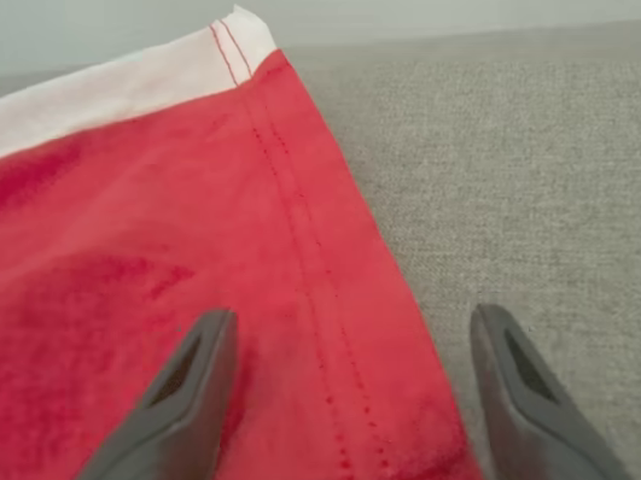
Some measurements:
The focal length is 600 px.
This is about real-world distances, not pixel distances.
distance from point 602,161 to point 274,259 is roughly 0.077 m
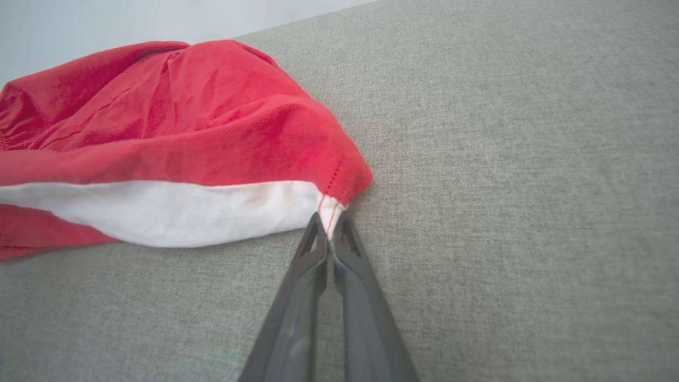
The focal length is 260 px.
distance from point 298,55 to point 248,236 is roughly 0.170 m
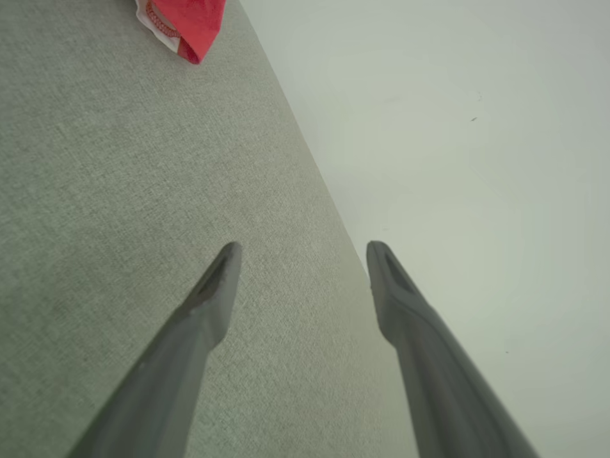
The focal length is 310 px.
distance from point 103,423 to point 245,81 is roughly 0.312 m
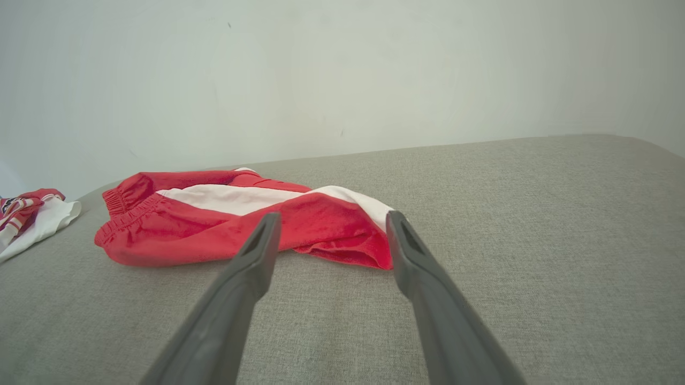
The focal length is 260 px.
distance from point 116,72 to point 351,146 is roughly 0.598 m
